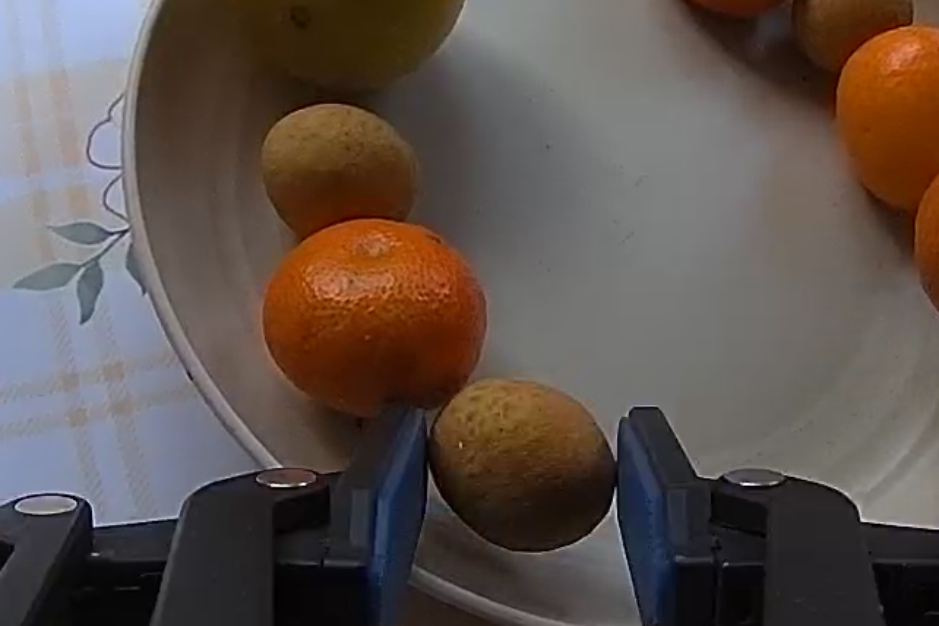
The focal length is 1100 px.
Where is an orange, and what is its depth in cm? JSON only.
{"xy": [376, 315], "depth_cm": 16.5}
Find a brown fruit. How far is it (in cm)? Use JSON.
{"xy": [522, 465], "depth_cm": 14.4}
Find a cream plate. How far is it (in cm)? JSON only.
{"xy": [636, 168], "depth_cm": 22.8}
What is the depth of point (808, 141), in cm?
24.0
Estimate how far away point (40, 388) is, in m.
0.181
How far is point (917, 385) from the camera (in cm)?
21.1
